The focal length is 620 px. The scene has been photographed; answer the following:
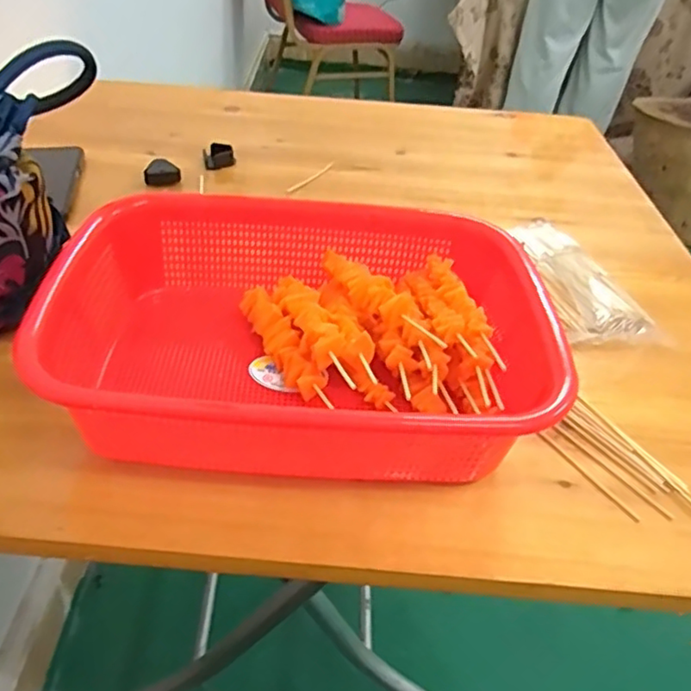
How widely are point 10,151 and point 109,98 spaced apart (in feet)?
1.390

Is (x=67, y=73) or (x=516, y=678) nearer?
(x=67, y=73)

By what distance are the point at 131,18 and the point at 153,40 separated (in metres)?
0.115

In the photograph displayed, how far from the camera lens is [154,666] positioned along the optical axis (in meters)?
0.945

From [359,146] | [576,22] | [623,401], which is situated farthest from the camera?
[576,22]

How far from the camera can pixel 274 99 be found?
36.03 inches

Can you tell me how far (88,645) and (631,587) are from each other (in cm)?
91.8

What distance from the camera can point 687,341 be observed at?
0.546 m

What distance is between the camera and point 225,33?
2.186 meters

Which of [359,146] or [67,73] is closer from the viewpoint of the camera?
[67,73]

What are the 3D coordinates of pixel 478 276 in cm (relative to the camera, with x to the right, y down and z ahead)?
(10.1, -5.2, 48.6)

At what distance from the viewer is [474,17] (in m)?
2.200

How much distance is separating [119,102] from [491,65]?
1.854m

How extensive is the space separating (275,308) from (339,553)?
191 mm

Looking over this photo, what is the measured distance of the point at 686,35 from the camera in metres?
2.295

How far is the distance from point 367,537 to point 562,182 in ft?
1.846

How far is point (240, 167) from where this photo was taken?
0.738m

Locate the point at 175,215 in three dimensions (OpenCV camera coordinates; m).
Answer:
(-0.140, -0.104, 0.496)

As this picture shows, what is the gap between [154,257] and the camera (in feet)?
1.653

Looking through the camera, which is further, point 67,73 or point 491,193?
point 491,193

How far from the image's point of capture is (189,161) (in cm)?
72.2

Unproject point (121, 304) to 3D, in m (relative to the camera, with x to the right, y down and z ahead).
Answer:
(-0.178, -0.032, 0.474)

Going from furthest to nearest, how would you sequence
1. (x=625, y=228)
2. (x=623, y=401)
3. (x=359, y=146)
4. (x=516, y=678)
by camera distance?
(x=516, y=678) > (x=359, y=146) > (x=625, y=228) > (x=623, y=401)
